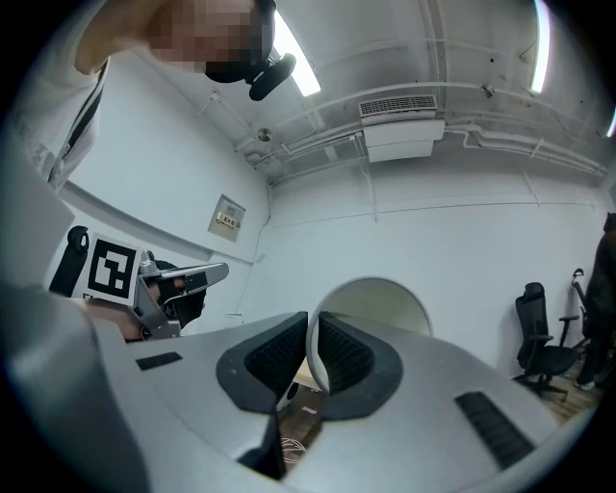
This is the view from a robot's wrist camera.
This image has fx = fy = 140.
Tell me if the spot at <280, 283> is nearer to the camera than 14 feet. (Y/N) Y.
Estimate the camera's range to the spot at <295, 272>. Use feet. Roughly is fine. 6
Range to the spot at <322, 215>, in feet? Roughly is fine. 7
